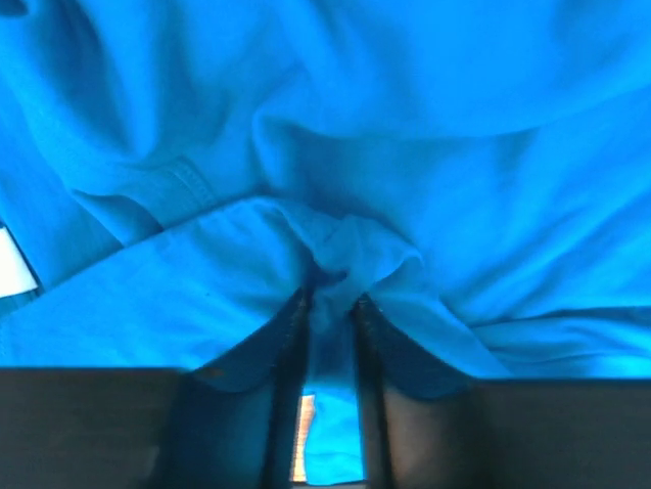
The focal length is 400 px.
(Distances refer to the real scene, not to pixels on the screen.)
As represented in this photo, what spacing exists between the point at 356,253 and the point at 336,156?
33mm

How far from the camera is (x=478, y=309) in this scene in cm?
15.3

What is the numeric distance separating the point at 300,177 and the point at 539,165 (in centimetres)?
7.7

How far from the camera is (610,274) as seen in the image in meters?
0.14

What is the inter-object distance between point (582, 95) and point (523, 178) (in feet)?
0.09

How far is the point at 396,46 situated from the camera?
0.364 feet

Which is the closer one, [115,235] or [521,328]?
[115,235]

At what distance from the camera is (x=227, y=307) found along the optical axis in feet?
0.48

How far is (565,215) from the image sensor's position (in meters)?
0.13

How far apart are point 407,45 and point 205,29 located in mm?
56

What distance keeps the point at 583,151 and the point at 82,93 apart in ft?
0.49

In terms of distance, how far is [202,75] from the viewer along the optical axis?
0.12 m

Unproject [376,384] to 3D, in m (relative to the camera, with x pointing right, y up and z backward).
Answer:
(0.009, -0.023, -0.067)

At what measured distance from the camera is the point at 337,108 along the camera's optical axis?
0.371ft

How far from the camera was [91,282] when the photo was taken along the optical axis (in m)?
0.15

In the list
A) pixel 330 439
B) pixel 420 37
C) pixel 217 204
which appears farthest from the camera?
pixel 330 439

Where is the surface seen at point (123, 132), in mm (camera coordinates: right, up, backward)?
(-58, 32, -116)

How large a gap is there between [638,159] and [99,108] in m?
0.17

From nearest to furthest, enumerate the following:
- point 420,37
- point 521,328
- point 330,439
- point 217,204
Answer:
point 420,37
point 217,204
point 521,328
point 330,439

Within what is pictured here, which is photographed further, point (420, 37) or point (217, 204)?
point (217, 204)

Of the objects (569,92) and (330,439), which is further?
(330,439)

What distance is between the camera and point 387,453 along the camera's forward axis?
5.8cm

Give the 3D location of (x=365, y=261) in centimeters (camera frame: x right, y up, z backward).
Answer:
(1.3, -0.6, -13.5)
